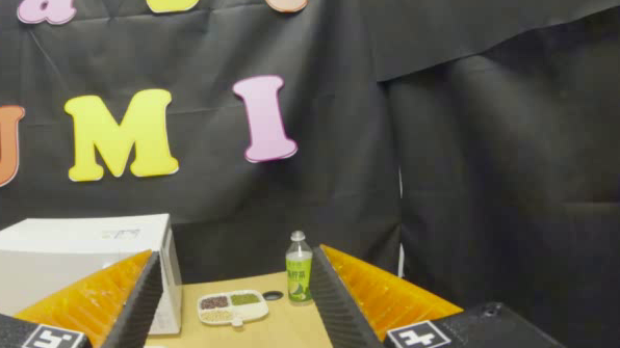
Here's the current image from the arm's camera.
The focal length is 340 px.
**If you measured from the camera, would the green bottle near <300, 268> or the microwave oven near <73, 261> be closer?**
The microwave oven

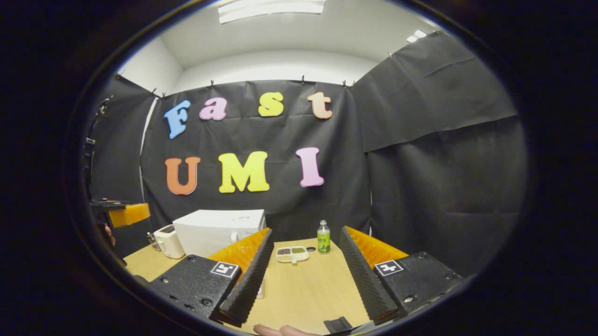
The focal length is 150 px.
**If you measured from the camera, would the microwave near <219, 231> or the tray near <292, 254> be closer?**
The microwave

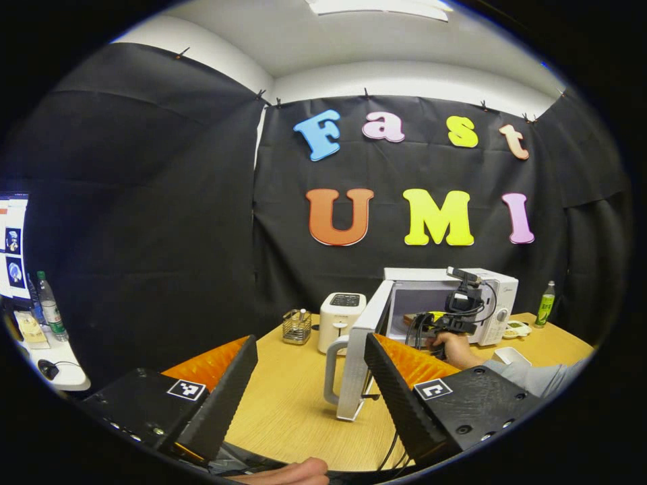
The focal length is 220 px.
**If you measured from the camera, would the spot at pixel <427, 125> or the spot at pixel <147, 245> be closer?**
The spot at pixel <147, 245>

